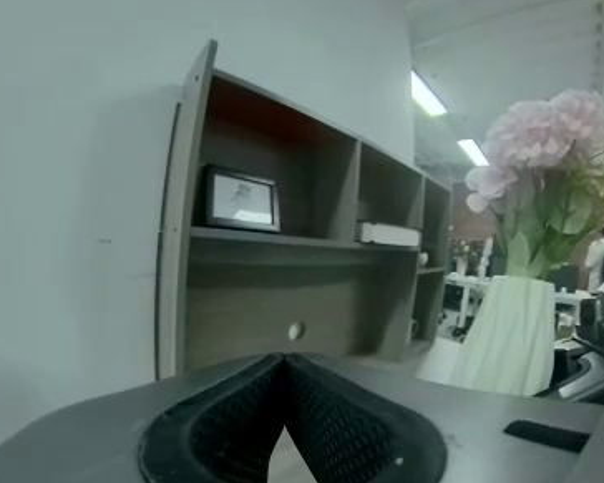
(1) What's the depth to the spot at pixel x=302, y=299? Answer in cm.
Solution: 59.0
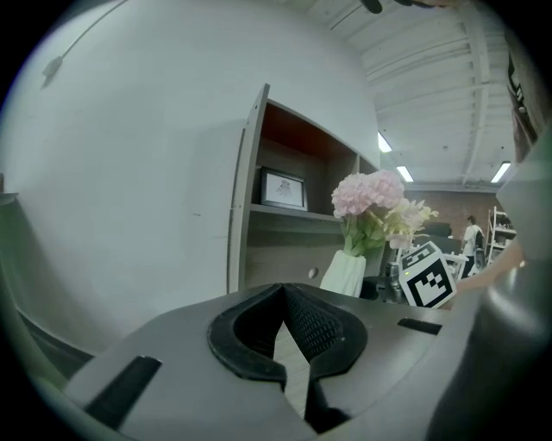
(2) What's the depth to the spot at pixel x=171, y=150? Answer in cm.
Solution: 25.1
